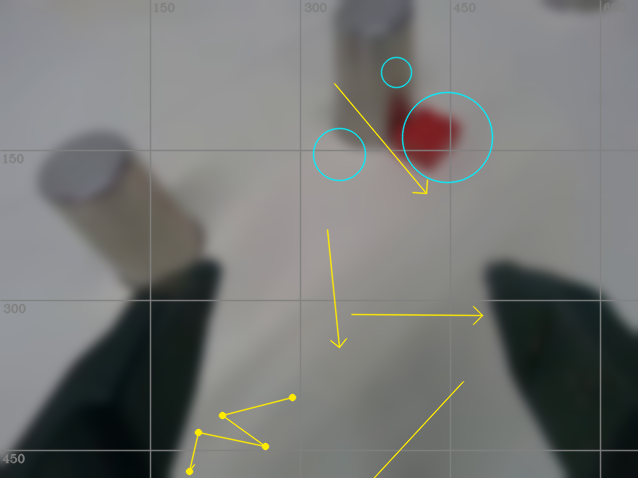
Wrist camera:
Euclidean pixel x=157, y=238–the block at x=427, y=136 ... 17 cm
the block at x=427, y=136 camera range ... 25 cm
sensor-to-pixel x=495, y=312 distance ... 9 cm
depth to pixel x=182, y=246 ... 23 cm
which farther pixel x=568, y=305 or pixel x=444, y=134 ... Pixel x=444, y=134
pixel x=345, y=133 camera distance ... 28 cm
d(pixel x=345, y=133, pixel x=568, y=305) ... 23 cm
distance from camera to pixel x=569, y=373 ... 7 cm
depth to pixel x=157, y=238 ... 22 cm
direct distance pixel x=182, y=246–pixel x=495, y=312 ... 19 cm
